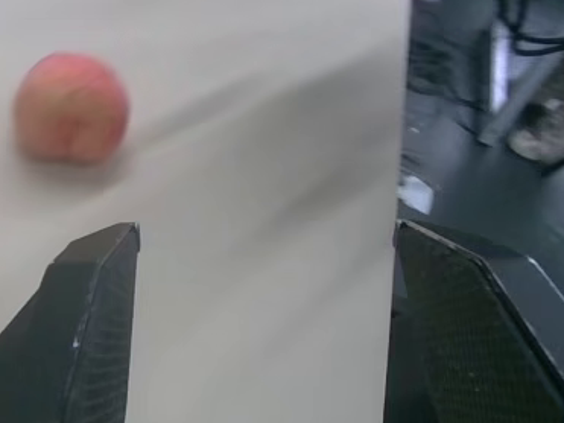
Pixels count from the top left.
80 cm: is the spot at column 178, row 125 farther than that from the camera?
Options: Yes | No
No
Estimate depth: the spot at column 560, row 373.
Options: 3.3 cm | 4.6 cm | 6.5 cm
6.5 cm
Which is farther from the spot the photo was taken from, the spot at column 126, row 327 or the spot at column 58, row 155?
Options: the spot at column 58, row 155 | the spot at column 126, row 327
the spot at column 58, row 155
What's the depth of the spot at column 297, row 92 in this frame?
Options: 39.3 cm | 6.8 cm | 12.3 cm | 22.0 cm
39.3 cm
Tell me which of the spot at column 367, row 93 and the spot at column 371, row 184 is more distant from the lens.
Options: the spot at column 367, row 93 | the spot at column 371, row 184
the spot at column 367, row 93
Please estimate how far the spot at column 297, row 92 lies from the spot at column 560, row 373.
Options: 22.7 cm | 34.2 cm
34.2 cm
